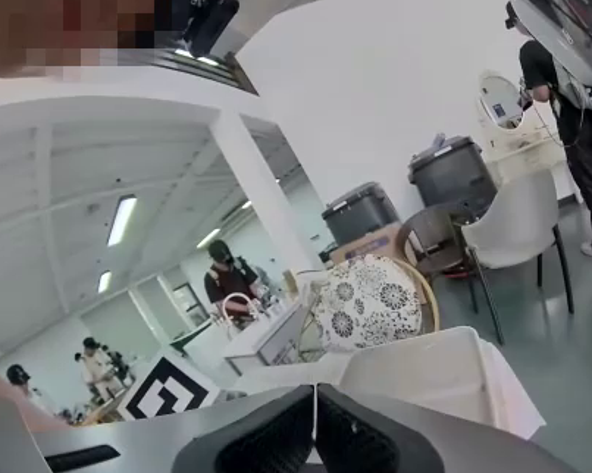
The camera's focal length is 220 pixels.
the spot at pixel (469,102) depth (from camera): 1.7 metres
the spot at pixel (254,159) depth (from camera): 2.0 metres
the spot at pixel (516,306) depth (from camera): 0.9 metres
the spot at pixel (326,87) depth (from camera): 2.3 metres
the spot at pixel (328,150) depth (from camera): 2.5 metres
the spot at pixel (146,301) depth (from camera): 4.8 metres
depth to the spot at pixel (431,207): 1.4 metres
